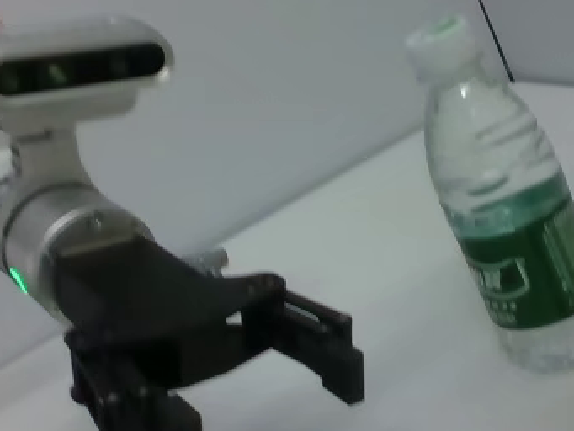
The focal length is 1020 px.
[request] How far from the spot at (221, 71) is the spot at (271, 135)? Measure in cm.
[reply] 7.6
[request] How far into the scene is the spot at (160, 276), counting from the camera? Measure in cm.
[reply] 42.8
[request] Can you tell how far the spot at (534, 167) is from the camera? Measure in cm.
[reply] 46.8
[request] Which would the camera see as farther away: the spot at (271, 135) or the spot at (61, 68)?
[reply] spot at (271, 135)
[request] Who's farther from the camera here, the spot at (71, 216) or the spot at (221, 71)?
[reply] spot at (221, 71)
